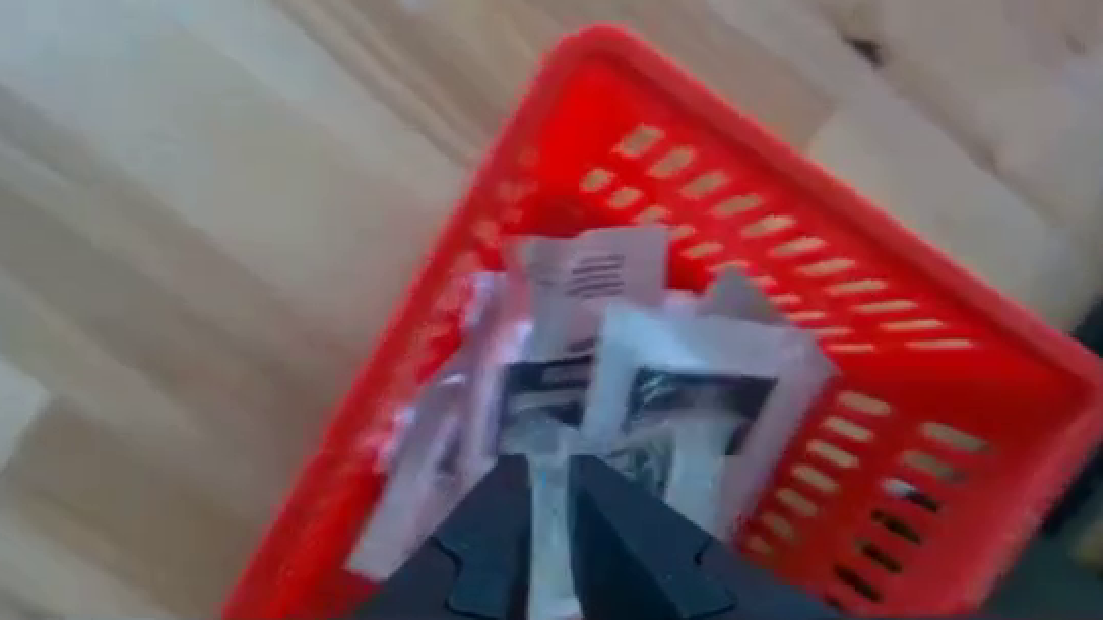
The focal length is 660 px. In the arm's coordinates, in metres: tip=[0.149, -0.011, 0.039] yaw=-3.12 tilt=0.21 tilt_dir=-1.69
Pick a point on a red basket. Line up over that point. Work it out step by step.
Red basket: pixel (961, 415)
Spot straight below the gripper: (536, 440)
Offset right in the picture ≈ 0.086 m
Offset up in the picture ≈ 0.005 m
Picture right, in the arm's axes = (cos(yaw), sin(yaw)) = (cos(-3.12), sin(-3.12)) = (-1.000, -0.022)
Picture up, in the arm's axes = (-sin(yaw), cos(yaw)) = (0.022, -1.000)
Move = offset right × picture right + offset up × picture up = 0.086 × (-1.000, -0.022) + 0.005 × (0.022, -1.000) = (-0.086, -0.007) m
Target = tip + move = (0.149, -0.011) + (-0.086, -0.007) = (0.063, -0.018) m
Length of the move = √((-0.086)² + (-0.007)²) = 0.086 m
Lined up already (within 0.02 m)? 0.086 ≥ 0.02, so no
